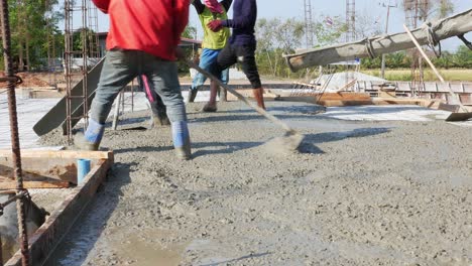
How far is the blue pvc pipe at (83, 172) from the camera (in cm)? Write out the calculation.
Opposite edges: (79, 158), (80, 183)
True size: about 17.7 cm
Size in the image = sqrt((80 - 79)^2 + (183 - 158)^2) = 25 px
Focal length: about 530 px
Depth = focal length * true size / size in the image = 530 * 17.7 / 25 = 375.2 cm
